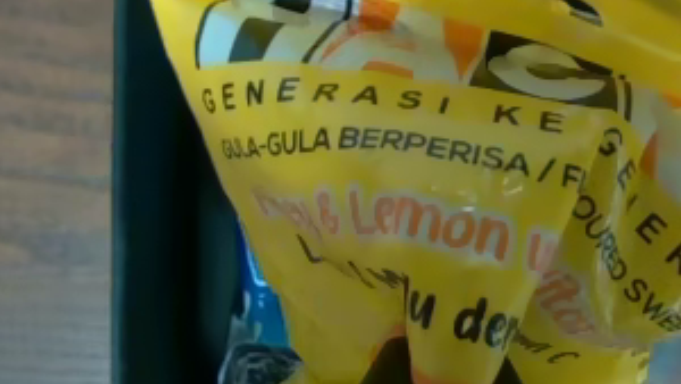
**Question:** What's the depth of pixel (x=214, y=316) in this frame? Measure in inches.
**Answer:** roughly 8.3 inches

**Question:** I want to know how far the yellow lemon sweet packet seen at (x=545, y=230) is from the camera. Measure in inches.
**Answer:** roughly 3.3 inches

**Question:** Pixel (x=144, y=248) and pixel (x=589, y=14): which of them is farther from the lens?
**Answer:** pixel (x=144, y=248)

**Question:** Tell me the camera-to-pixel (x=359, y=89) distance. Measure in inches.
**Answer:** roughly 3.6 inches

